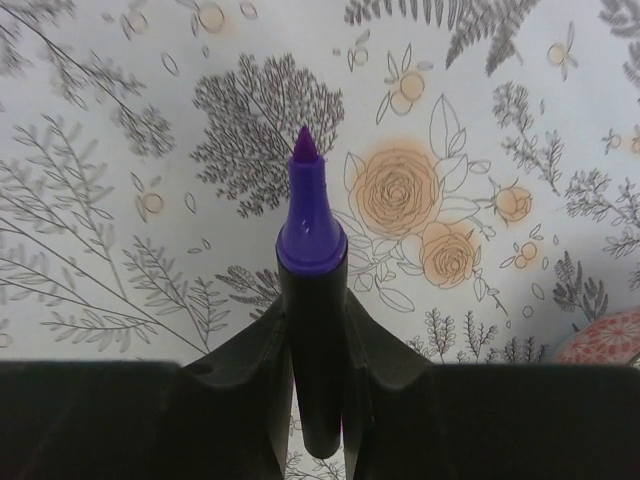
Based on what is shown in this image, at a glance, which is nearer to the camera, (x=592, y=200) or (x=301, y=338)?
(x=301, y=338)

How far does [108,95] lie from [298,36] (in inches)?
2.89

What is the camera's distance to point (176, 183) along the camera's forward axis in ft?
0.503

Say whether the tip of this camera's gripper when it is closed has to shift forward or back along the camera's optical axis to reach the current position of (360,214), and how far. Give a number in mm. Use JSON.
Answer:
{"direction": "forward", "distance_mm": 20}

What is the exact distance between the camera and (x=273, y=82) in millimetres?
150

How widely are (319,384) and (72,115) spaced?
0.128m

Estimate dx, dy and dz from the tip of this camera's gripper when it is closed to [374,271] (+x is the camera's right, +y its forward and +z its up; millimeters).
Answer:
(26, 28, 7)

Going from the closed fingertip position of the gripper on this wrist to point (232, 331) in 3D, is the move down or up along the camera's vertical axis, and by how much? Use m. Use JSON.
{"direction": "down", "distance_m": 0.019}

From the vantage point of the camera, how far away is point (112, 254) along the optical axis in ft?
0.510

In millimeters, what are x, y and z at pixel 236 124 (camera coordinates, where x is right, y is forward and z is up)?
(-32, 152, 46)

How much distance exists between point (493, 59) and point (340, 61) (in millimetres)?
66

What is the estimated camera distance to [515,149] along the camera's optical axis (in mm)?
175

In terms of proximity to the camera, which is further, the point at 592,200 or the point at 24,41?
the point at 592,200

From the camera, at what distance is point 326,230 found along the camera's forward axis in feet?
0.285

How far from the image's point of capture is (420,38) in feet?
0.511

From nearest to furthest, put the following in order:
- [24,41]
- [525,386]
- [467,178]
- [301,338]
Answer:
[525,386]
[301,338]
[24,41]
[467,178]

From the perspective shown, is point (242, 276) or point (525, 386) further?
point (242, 276)

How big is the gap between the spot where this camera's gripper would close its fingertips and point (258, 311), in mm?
36

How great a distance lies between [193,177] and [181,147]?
0.040ft

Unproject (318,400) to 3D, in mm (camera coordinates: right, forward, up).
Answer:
(-1, 116, -46)

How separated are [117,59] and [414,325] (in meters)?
0.165

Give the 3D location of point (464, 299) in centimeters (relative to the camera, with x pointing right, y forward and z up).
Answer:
(6.9, 18.9, -2.7)

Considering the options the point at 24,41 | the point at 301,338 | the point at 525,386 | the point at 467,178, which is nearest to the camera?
the point at 525,386

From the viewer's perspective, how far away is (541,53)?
0.166 metres

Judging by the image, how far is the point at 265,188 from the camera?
0.160m

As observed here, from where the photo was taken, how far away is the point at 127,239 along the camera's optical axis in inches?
6.11

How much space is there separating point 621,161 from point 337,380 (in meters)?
0.176
